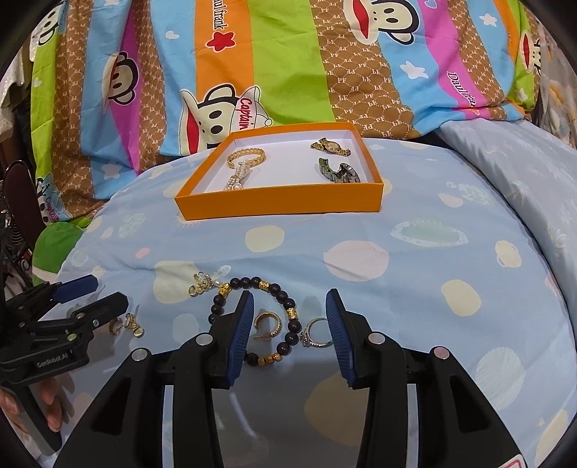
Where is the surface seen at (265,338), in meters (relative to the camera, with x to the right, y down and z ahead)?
(-0.015, 0.060, 0.129)

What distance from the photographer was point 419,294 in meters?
0.131

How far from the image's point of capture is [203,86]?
0.369m

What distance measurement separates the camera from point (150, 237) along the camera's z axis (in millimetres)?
223

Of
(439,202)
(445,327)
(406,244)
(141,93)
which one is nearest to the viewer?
(445,327)

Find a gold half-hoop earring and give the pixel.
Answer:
(268, 323)

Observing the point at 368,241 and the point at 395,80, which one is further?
the point at 395,80

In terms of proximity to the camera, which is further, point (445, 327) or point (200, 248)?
point (200, 248)

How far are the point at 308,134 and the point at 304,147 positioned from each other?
0.121 feet

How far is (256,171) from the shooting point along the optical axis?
28.6 centimetres

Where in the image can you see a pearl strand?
[242,167]

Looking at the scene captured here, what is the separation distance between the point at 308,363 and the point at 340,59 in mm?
513

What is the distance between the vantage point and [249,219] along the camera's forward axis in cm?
21.4

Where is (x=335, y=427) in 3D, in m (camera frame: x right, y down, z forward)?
(0.024, 0.097, 0.086)

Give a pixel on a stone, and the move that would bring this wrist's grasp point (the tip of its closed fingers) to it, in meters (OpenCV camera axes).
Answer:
(317, 337), offset (0.016, 0.021, -0.004)

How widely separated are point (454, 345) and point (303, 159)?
0.277 m

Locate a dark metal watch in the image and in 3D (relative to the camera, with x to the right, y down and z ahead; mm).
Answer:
(339,172), at (56, -78, 236)

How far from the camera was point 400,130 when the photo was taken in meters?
0.315

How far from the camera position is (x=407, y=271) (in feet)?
0.478

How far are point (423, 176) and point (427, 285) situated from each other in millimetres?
162

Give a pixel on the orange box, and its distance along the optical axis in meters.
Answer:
(281, 203), 0.203 meters

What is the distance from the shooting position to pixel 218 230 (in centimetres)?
20.9

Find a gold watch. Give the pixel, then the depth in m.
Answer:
(330, 146), 0.296 m
